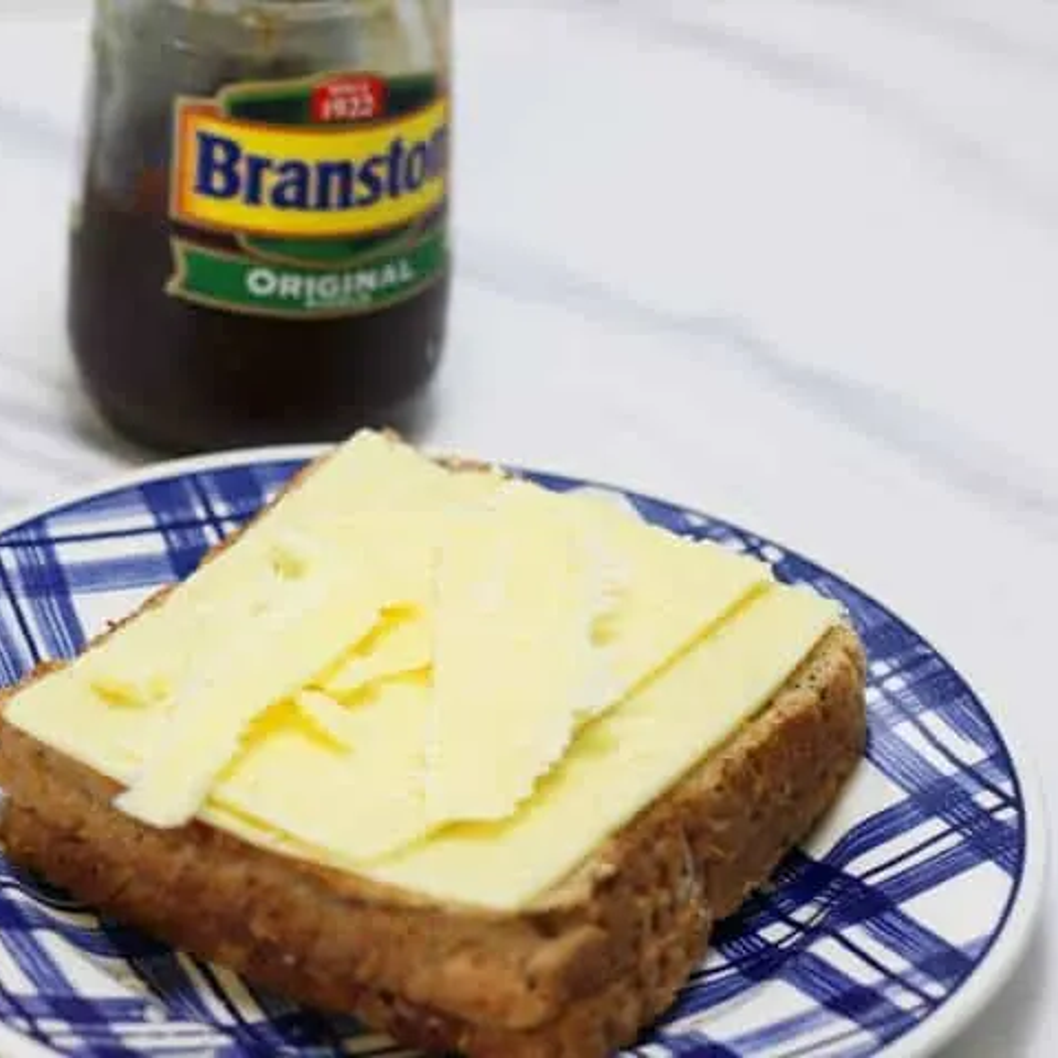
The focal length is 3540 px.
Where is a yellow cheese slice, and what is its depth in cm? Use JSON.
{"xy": [620, 761], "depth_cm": 57.1}
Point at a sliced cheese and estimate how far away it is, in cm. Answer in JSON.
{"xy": [371, 644], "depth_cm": 58.5}
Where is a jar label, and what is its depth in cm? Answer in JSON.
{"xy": [309, 195], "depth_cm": 68.3}
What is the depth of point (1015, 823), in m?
0.592
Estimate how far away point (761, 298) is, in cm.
83.4
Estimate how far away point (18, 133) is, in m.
0.889
